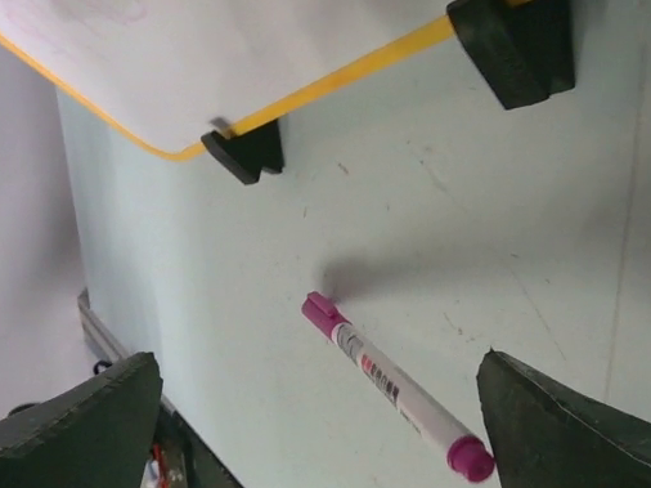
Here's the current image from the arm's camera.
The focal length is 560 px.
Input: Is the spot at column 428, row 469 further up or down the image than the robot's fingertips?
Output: The spot at column 428, row 469 is further down in the image.
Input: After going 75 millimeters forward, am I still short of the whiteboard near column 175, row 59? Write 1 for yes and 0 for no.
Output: 1
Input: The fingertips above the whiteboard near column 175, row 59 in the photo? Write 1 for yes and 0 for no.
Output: 0.
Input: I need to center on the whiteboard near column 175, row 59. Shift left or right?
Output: I'm going with left.
